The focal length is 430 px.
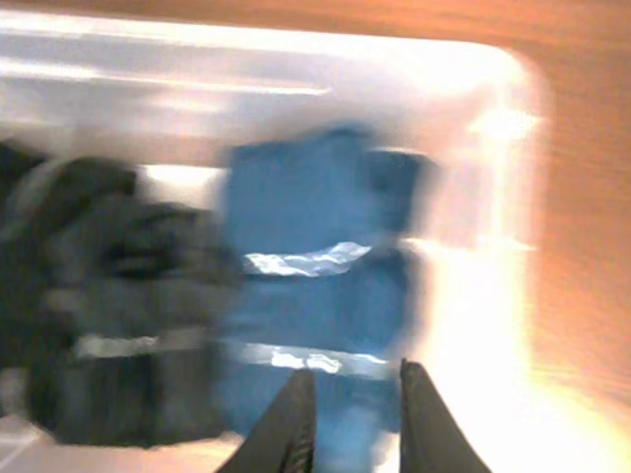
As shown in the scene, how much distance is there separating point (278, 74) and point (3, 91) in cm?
20.6

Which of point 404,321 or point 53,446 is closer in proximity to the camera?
point 404,321

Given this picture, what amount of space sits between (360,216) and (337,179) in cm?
2.4

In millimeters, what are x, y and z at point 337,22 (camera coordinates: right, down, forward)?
(17, -164, 326)

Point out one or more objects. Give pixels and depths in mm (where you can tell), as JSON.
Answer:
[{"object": "container", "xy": [500, 80]}, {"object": "blue garment", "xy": [316, 275], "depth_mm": 250}]

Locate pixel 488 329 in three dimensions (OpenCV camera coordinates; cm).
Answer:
(12.8, 6.9, 30.9)

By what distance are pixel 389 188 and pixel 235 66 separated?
105 millimetres

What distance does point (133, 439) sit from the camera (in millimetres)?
269

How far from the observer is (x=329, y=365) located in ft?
0.819

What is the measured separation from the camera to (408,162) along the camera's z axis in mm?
256

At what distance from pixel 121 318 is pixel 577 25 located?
38.9 centimetres

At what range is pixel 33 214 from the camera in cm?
27.4

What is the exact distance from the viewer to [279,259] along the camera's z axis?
0.838 feet

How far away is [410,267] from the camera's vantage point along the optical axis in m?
0.245

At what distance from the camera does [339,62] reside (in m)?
0.203

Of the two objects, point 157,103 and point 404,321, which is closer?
point 404,321

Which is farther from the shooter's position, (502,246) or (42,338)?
(502,246)

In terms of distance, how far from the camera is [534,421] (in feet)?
0.998
